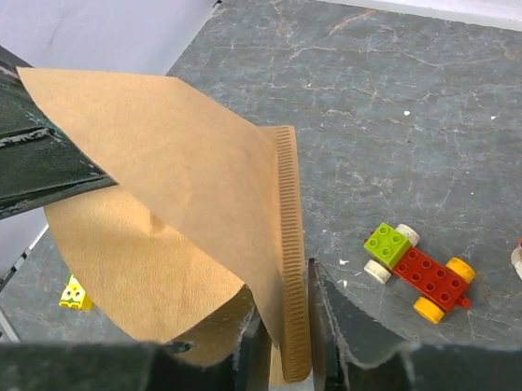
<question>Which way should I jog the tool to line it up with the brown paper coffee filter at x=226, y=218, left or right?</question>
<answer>left</answer>
